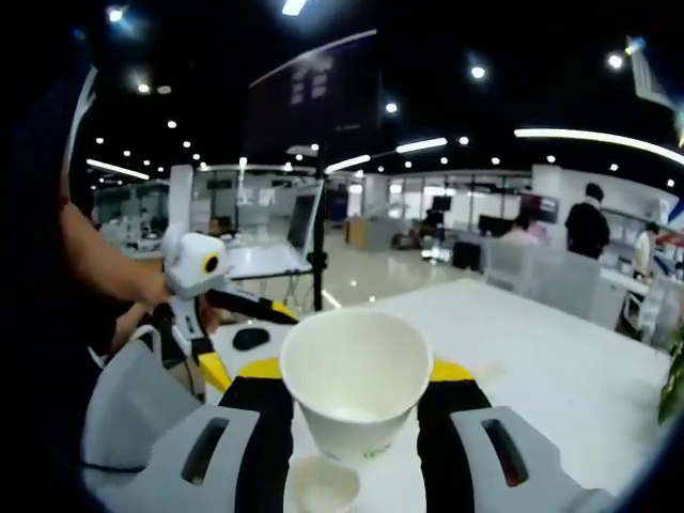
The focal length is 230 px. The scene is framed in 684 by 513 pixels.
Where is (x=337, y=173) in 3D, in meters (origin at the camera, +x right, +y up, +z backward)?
(-0.431, 2.321, -5.780)

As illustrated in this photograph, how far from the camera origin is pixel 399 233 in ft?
18.577

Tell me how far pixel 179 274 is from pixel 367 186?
5.909 meters

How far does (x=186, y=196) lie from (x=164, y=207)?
2.649 ft

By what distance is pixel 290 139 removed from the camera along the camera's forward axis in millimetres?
611

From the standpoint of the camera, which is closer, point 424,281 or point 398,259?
point 424,281

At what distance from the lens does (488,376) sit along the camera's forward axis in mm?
291

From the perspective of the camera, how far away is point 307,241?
0.611 metres

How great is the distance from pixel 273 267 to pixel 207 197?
6.630 metres

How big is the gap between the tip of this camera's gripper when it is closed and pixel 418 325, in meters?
0.555

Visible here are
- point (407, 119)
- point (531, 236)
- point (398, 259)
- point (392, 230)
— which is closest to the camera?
point (531, 236)

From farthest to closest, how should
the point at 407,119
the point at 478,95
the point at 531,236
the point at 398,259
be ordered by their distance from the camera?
the point at 398,259 > the point at 407,119 > the point at 478,95 > the point at 531,236

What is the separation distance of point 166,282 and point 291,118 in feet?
1.988

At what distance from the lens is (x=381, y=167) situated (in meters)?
5.631

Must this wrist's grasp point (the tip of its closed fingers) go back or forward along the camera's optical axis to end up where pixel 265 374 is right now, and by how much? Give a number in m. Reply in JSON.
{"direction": "back", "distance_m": 0.048}

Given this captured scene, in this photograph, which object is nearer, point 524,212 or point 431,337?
point 431,337

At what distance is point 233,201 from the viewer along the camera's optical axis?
5.783 metres

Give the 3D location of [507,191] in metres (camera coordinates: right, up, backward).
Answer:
(3.819, 1.697, -4.514)

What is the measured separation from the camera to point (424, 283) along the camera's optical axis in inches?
142.26

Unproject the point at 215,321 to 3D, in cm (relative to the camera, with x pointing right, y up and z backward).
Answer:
(-19.6, -8.7, -27.2)

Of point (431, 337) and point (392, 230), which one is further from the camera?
point (392, 230)

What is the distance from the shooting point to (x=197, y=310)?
0.727ft

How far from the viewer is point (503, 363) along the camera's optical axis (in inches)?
16.61

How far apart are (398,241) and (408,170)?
190.1 centimetres

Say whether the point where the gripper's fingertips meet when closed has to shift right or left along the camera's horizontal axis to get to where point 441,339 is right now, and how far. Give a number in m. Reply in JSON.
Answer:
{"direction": "right", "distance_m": 0.229}

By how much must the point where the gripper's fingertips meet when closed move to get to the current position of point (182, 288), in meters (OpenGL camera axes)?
(-0.206, 0.024, -0.075)

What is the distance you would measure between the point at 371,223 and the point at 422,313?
4.843 m
